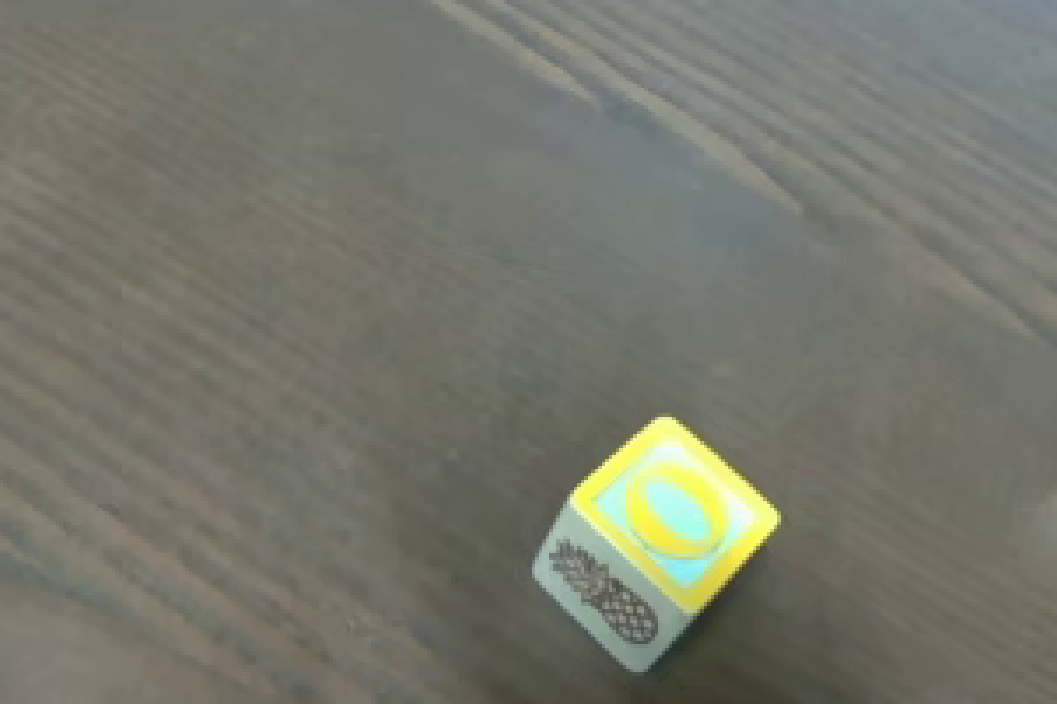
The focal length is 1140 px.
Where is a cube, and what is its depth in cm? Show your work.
Location: (666, 520)
Edges: (577, 619), (720, 461)
Apparent size = sqrt((720 - 577)^2 + (619 - 461)^2) = 213 px
True size: about 4.0 cm
Depth = focal length * true size / apparent size = 1140 * 4.0 / 213 = 21.4 cm
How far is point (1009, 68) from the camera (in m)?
0.367
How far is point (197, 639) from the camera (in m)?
0.196
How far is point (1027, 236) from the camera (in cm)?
32.0
